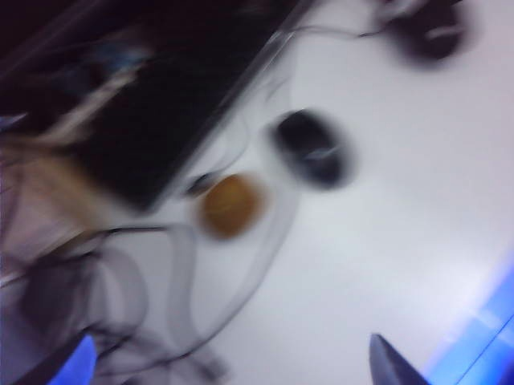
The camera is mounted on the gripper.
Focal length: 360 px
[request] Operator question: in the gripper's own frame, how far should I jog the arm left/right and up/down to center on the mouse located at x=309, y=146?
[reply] 5.4 cm to the right; 6.1 cm down
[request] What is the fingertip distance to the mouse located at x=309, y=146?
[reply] around 30.1 cm
